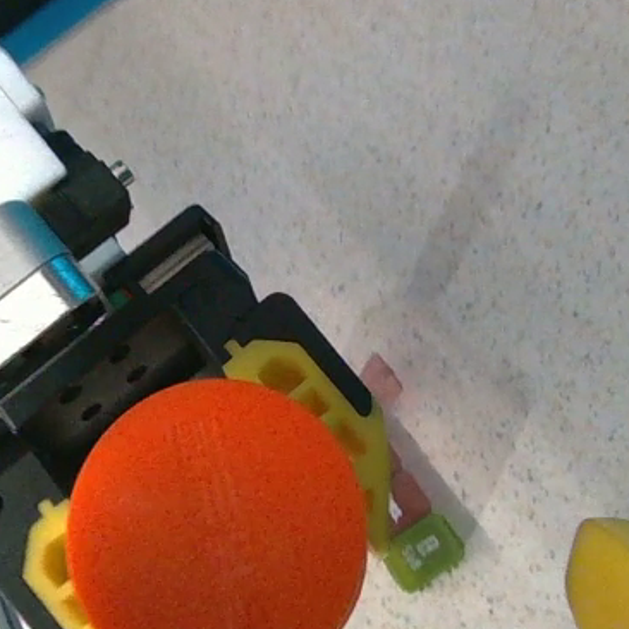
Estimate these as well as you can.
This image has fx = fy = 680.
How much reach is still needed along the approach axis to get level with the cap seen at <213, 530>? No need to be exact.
That'd be 0.01 meters.
